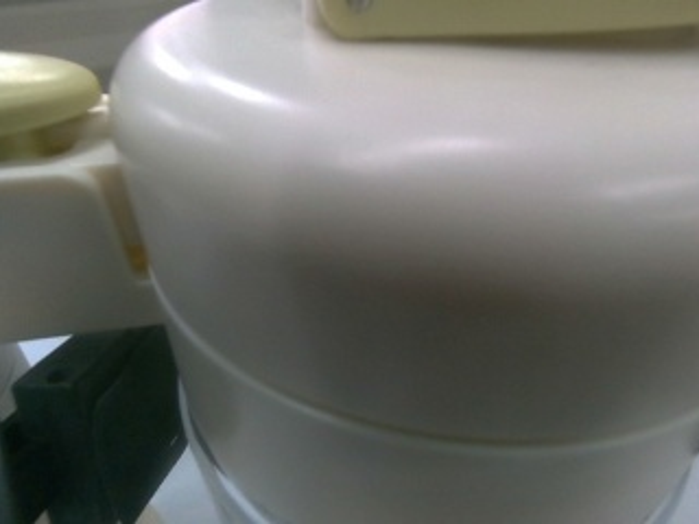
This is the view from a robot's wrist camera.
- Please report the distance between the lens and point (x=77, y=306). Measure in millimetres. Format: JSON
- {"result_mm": 49}
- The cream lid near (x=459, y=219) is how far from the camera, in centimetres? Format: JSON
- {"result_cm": 2.5}
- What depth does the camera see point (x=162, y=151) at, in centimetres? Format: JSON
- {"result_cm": 3.6}
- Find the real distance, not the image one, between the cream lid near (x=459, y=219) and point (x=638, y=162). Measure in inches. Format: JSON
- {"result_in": 0.4}
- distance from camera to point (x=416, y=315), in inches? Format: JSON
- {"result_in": 1.1}
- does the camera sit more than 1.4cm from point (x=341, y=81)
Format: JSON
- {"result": true}
